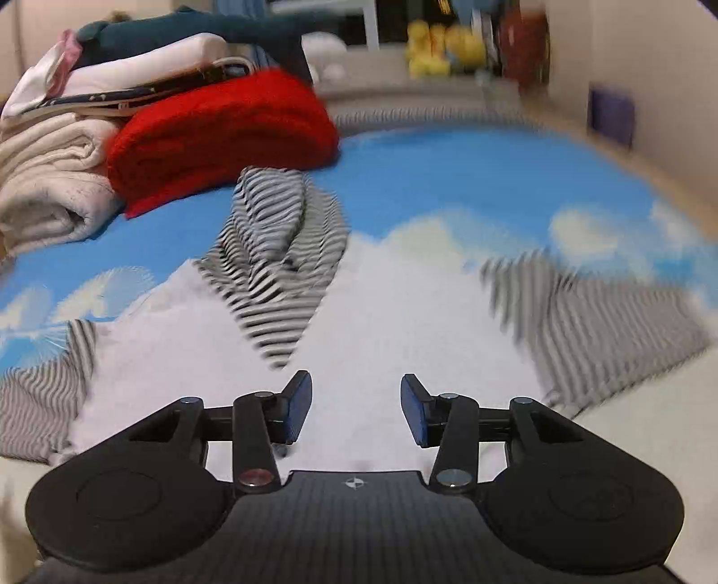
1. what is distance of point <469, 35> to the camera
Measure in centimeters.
About 98 cm
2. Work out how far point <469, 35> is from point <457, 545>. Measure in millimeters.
About 1543 mm
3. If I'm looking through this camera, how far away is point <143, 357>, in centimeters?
About 29 cm
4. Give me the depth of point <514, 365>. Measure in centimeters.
About 29 cm
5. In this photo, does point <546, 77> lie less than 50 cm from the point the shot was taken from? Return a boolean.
False
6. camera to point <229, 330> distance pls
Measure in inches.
About 12 in
